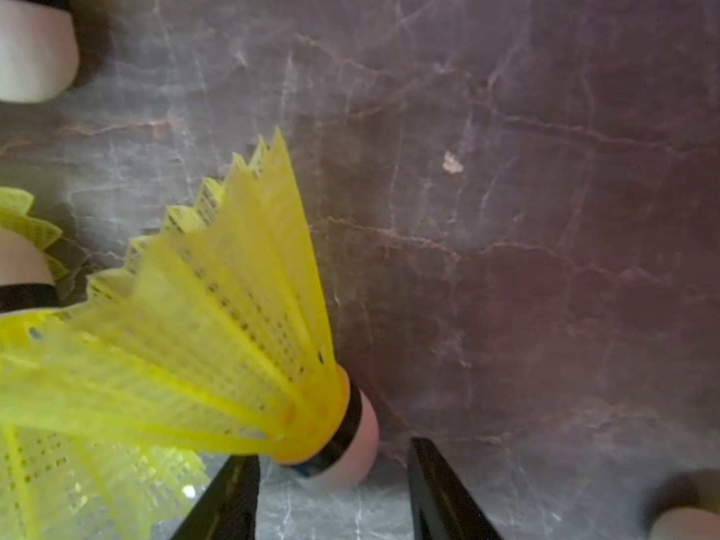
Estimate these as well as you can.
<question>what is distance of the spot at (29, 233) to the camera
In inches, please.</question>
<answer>About 3.1 inches.</answer>
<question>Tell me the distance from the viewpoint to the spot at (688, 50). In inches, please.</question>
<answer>It's about 3.5 inches away.</answer>
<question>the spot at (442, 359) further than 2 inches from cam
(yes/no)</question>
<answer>Yes.</answer>
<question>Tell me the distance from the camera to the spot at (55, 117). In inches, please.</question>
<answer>3.2 inches, roughly.</answer>
